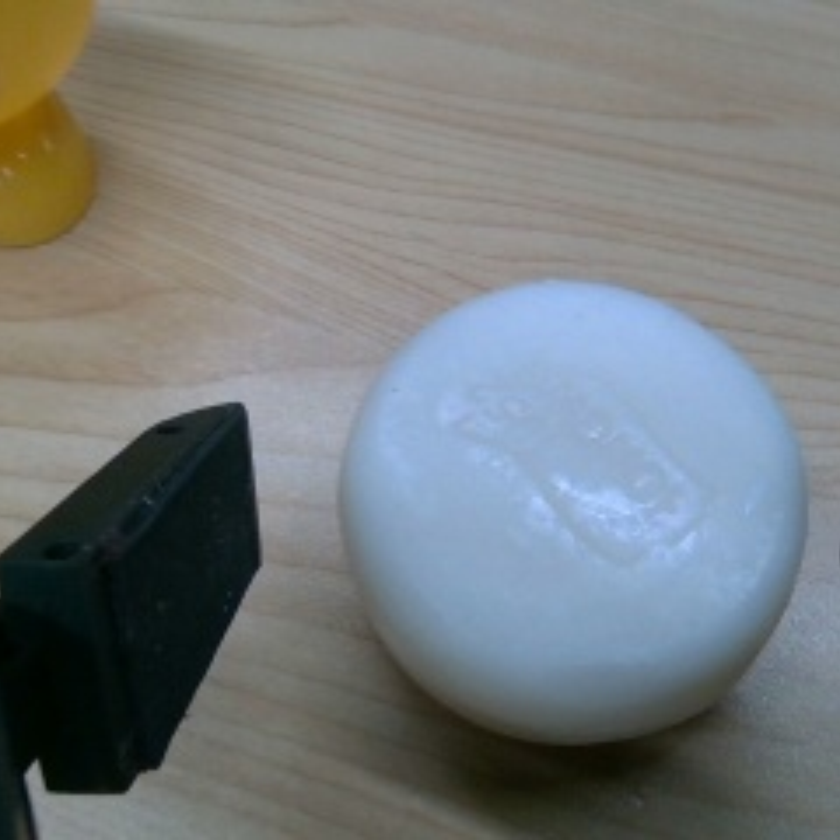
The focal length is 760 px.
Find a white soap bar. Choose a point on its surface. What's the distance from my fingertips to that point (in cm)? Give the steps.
Where the fingertips would meet: pixel (549, 464), depth ~ 11.2 cm
White soap bar: pixel (575, 467), depth ~ 10.0 cm
Ahead = object depth - fingertip depth = 10.0 - 11.2 = -1.2 cm
Right of the fingertips ~ 0.3 cm
Down from the fingertips ~ 0.0 cm
Distance = sqrt(ahead**2 + right**2 + down**2) = sqrt((-1.2)**2 + 0.3**2 + 0.0**2) = 1.2 cm
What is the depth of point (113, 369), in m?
0.150
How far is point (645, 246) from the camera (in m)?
0.167
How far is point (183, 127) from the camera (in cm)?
18.4
